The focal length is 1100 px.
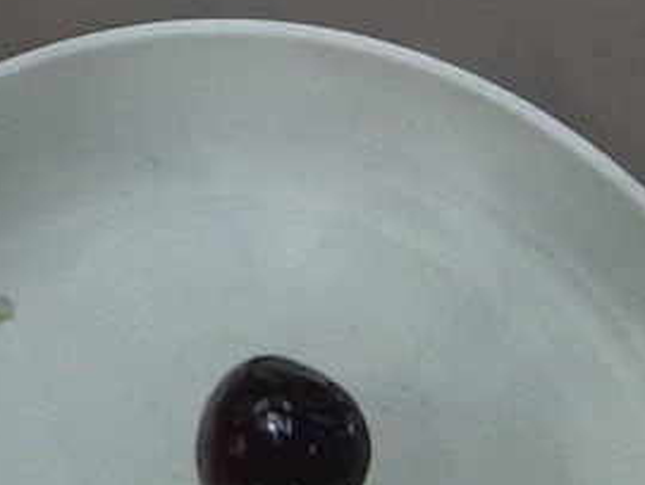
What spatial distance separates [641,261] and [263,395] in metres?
0.065

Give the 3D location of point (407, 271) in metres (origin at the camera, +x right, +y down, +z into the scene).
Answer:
(0.015, 0.005, 0.205)

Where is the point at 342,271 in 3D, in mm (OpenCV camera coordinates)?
(4, 5, 206)

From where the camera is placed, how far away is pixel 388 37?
0.216 metres

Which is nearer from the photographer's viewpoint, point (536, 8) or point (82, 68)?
point (82, 68)

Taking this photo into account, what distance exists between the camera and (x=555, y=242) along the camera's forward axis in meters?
0.195

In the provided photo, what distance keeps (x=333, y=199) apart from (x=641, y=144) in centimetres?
5.8

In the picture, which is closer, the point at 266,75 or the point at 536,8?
the point at 266,75

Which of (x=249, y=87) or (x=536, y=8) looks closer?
(x=249, y=87)

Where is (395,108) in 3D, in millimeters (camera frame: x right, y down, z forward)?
(13, -23, 193)

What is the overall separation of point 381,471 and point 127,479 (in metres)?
0.046

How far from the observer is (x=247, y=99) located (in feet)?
0.644

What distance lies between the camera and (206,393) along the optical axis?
0.675 feet

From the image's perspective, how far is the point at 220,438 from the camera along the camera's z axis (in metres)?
0.187

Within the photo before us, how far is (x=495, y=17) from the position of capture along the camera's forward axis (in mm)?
215

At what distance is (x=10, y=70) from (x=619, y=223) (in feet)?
0.346

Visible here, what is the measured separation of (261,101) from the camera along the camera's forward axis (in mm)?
196

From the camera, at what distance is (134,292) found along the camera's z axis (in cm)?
20.7

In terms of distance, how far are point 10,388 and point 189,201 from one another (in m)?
0.048

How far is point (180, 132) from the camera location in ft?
0.657

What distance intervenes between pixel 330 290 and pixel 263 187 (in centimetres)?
2.2
